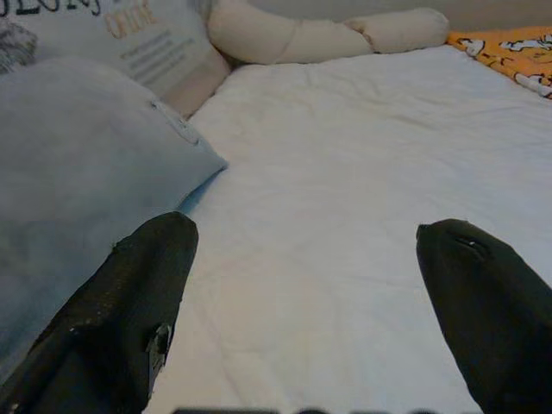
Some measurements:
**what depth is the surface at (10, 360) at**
It's roughly 24.4 cm from the lens.

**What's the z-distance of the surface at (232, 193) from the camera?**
Looks like 51.1 cm.

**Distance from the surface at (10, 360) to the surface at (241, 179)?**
They're about 35.9 cm apart.

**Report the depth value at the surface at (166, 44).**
Depth: 81.1 cm.

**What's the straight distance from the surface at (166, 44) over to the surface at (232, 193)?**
Around 50.7 cm, point to point.

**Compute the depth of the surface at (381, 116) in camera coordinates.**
The depth is 70.3 cm.

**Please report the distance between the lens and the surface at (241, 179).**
Maybe 54.4 cm.

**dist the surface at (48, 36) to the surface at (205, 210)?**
Approximately 34.9 cm.

